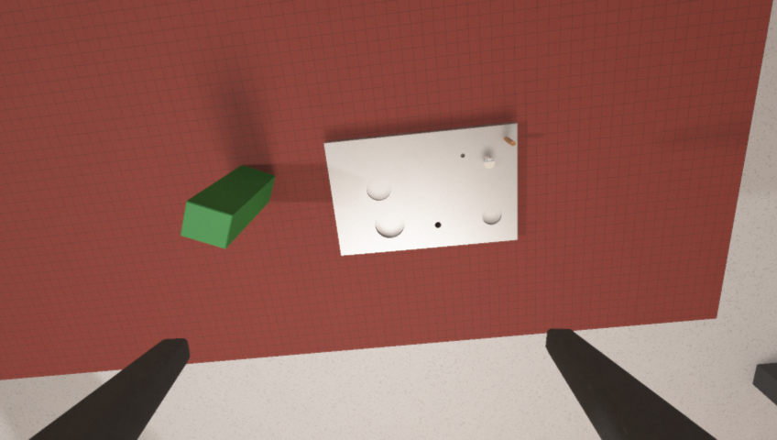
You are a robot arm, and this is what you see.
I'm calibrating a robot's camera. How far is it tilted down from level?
70°
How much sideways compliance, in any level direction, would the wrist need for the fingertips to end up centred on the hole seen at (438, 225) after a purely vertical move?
9.3 cm
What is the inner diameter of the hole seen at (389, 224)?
3.1 cm
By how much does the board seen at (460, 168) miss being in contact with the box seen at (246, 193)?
5.7 cm
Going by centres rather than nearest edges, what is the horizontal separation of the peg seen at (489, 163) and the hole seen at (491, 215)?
5.7 cm
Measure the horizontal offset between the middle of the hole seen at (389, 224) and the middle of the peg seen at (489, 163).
11.6 cm
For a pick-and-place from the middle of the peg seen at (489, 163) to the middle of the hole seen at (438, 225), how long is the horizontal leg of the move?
8.1 cm
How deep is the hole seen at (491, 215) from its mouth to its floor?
0.5 cm
